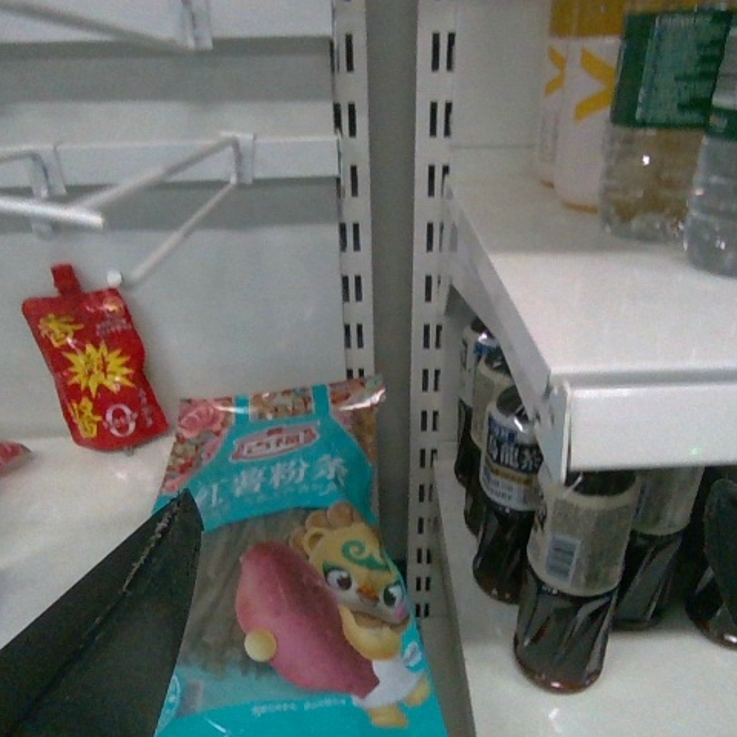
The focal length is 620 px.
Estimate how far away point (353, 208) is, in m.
0.536
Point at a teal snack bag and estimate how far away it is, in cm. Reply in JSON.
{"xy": [303, 644], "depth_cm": 35.6}
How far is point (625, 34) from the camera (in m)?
0.320
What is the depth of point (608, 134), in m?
0.349
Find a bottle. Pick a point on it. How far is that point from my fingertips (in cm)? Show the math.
Where the fingertips would meet: pixel (447, 524), depth ≈ 10.0 cm
Bottle: pixel (579, 538), depth ≈ 35.5 cm
Ahead = object depth - fingertip depth = 35.5 - 10.0 = 25.5 cm
Right of the fingertips ≈ 9.8 cm
Down from the fingertips ≈ 6.6 cm
Distance = √(ahead² + right² + down²) = √(25.5² + 9.8² + 6.6²) = 28.1 cm
